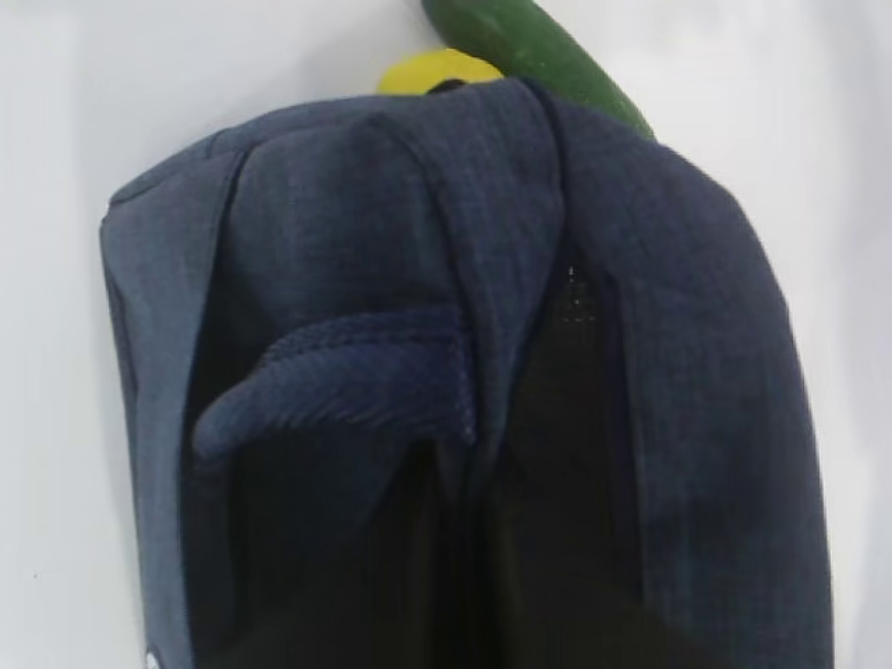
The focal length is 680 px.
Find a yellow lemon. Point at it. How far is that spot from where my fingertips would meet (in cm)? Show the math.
Where the fingertips would meet: at (459, 492), depth ≈ 12.0 cm
Yellow lemon: at (438, 70), depth ≈ 30.4 cm
Forward = object depth − fingertip depth = 30.4 − 12.0 = 18.4 cm
Right of the fingertips ≈ -0.6 cm
Down from the fingertips ≈ -13.9 cm
Straight-line distance = √(forward² + right² + down²) = √(18.4² + (-0.6)² + (-13.9)²) = 23.1 cm
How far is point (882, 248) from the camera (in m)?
0.495
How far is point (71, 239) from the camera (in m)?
0.244
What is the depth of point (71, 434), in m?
0.245
